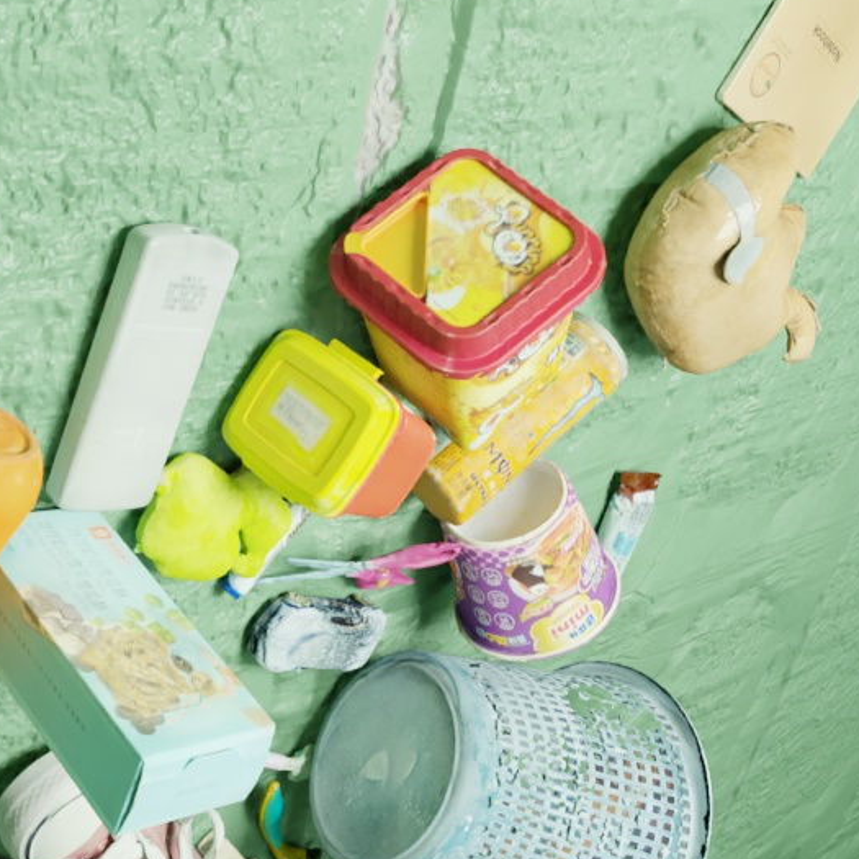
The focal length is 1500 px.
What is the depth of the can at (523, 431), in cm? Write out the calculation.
Opposite edges: (612, 336), (433, 515)
Physical size parallel to the image plane ≈ 15.4 cm
Size in the image = sqrt((612 - 433)^2 + (515 - 336)^2) = 253 px
Distance = focal length * physical size / size in the image = 1500 * 15.4 / 253 = 91.3 cm
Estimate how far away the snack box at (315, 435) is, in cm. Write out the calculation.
Opposite edges: (246, 377), (413, 487)
Physical size parallel to the image plane ≈ 10.6 cm
Size in the image = sqrt((413 - 246)^2 + (487 - 377)^2) = 200 px
Distance = focal length * physical size / size in the image = 1500 * 10.6 / 200 = 79.5 cm
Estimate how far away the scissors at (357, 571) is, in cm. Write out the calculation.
Opposite edges: (255, 582), (453, 560)
Physical size parallel to the image plane ≈ 11.9 cm
Size in the image = sqrt((453 - 255)^2 + (582 - 560)^2) = 199 px
Distance = focal length * physical size / size in the image = 1500 * 11.9 / 199 = 89.7 cm
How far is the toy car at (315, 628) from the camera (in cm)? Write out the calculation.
Opposite edges: (246, 629), (382, 638)
Physical size parallel to the image plane ≈ 8.5 cm
Size in the image = sqrt((382 - 246)^2 + (638 - 629)^2) = 136 px
Distance = focal length * physical size / size in the image = 1500 * 8.5 / 136 = 93.8 cm
